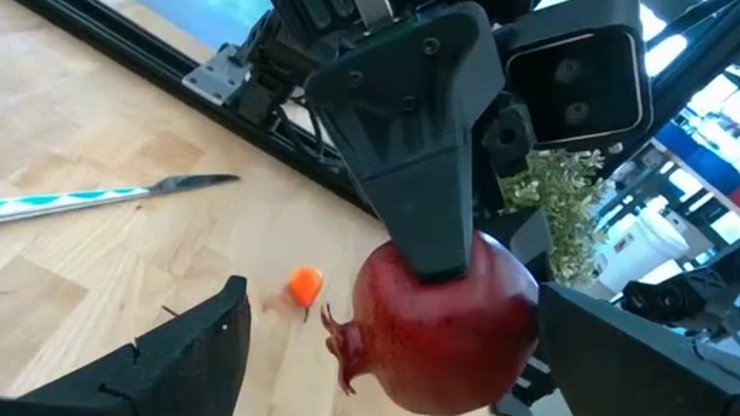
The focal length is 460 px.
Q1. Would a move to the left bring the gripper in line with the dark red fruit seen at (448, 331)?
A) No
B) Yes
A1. A) No

